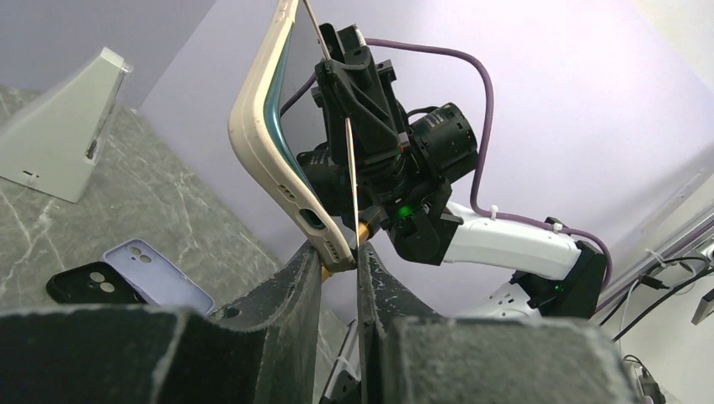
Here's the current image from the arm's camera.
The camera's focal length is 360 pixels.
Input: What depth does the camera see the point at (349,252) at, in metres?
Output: 0.131 m
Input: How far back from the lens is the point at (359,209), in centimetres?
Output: 38.1 cm
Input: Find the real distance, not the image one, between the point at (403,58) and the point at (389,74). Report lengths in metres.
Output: 0.497 m
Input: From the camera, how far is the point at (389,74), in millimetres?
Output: 298 mm
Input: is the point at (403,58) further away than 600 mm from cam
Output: yes
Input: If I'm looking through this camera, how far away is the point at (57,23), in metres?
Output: 0.566 m
